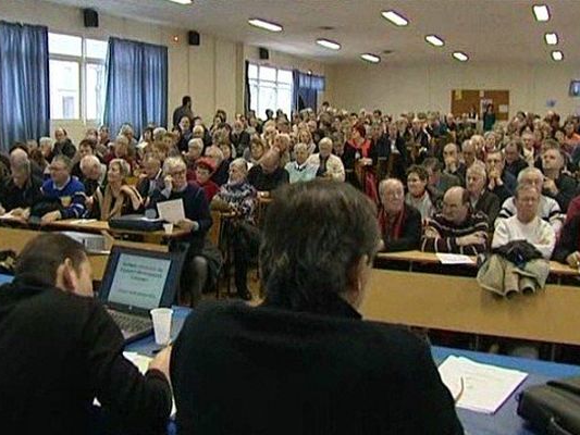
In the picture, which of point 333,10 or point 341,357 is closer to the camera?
point 341,357

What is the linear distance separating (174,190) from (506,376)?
12.2ft

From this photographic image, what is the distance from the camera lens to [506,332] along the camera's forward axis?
3854 mm

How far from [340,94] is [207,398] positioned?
22.3 metres

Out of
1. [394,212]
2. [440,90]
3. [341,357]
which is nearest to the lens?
[341,357]

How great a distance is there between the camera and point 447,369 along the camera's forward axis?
6.93 feet

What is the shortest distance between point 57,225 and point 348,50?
13.2 m

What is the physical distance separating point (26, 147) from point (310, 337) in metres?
7.53

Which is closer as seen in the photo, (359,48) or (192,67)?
(192,67)

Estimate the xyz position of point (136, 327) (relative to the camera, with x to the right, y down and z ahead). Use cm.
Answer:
(-47, 34, 240)

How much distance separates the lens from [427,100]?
2209 centimetres

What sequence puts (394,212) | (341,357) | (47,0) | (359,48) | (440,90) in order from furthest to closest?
1. (440,90)
2. (359,48)
3. (47,0)
4. (394,212)
5. (341,357)

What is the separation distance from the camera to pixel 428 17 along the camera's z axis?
37.7ft

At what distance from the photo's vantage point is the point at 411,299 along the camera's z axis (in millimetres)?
4111

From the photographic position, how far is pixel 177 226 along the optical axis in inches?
204

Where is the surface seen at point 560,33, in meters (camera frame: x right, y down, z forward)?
(4.68, -3.18, 13.34)

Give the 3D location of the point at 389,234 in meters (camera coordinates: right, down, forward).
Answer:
(0.59, 0.10, 4.65)

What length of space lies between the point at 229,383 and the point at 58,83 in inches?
416

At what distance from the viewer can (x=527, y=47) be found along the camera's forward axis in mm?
16370

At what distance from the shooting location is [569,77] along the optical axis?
67.9ft

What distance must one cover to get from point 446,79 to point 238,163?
16.3 metres

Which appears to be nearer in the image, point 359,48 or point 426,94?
point 359,48

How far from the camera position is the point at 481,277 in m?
3.88
